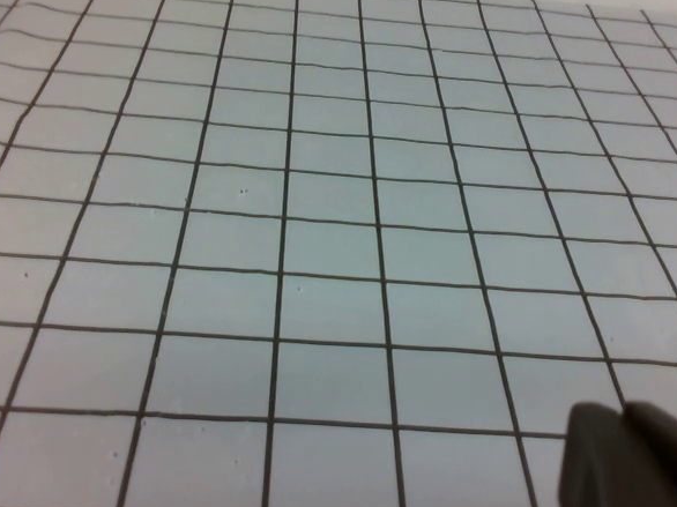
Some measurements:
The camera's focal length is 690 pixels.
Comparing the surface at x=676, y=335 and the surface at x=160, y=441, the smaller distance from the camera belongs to the surface at x=160, y=441.
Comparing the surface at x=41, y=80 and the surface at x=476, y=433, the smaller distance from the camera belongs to the surface at x=476, y=433.
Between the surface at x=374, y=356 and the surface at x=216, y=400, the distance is 8 cm.
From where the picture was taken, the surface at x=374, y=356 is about 33 cm away.
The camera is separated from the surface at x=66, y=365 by 30 cm.
